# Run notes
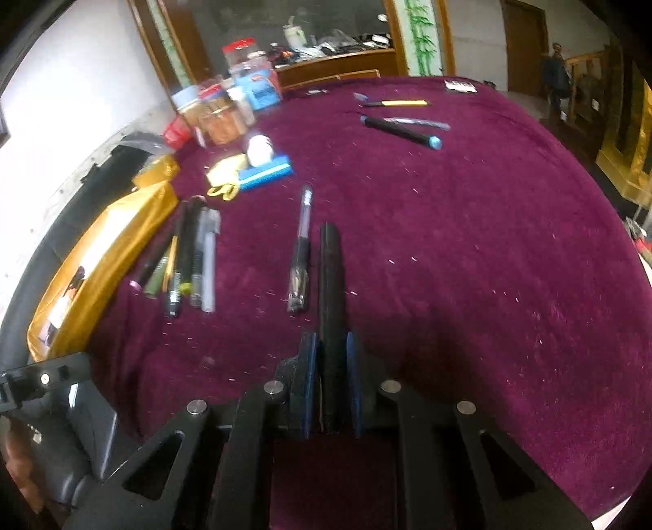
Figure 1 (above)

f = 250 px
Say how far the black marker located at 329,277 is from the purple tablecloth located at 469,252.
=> Measured in 3D, the distance from the black marker located at 329,277 to the purple tablecloth located at 469,252 is 3.9 inches.
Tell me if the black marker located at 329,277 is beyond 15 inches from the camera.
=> Nope.
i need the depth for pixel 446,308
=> The distance between the lens and pixel 446,308 is 5.4 inches.
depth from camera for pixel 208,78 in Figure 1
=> In camera coordinates, pixel 208,78 in Figure 1 has a depth of 44.5 inches.
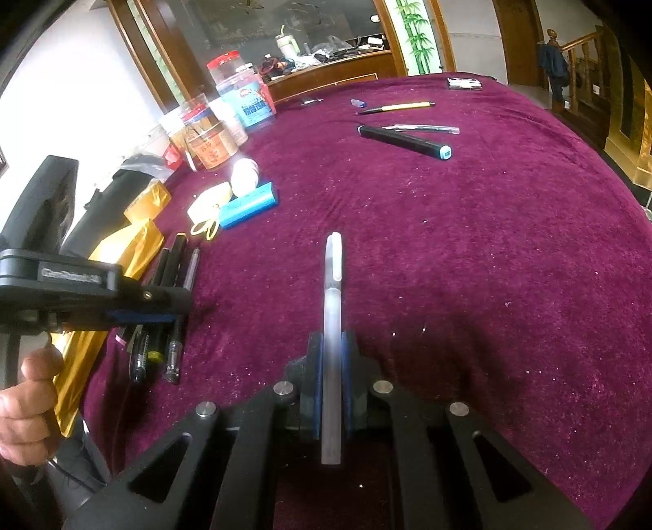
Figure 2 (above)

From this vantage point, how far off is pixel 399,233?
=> The range from the camera to pixel 399,233 is 6.6 inches.
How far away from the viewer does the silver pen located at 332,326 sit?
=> From the lens, the silver pen located at 332,326 is about 5.0 inches away.
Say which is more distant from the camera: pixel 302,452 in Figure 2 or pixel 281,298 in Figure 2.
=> Between pixel 302,452 in Figure 2 and pixel 281,298 in Figure 2, the object deeper in the scene is pixel 281,298 in Figure 2.
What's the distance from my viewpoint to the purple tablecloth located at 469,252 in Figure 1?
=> Measured from the camera, the purple tablecloth located at 469,252 in Figure 1 is 6.1 inches away.
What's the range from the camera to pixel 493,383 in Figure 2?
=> The distance between the lens and pixel 493,383 in Figure 2 is 3.5 inches.
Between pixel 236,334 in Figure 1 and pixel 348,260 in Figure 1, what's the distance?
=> Pixel 236,334 in Figure 1 and pixel 348,260 in Figure 1 sit about 3.7 inches from each other.
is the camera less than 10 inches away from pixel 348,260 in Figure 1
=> Yep.
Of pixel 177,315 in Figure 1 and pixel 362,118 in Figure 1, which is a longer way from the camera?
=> Of pixel 177,315 in Figure 1 and pixel 362,118 in Figure 1, the more distant from the viewpoint is pixel 362,118 in Figure 1.
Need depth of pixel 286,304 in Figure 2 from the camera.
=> The depth of pixel 286,304 in Figure 2 is 6.3 inches.
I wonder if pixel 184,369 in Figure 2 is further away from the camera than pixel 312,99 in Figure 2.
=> Nope.
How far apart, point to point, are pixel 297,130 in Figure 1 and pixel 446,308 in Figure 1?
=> From pixel 297,130 in Figure 1 to pixel 446,308 in Figure 1 it is 15.3 inches.
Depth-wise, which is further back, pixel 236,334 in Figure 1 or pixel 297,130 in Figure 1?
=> Measured from the camera, the farther of pixel 236,334 in Figure 1 and pixel 297,130 in Figure 1 is pixel 297,130 in Figure 1.
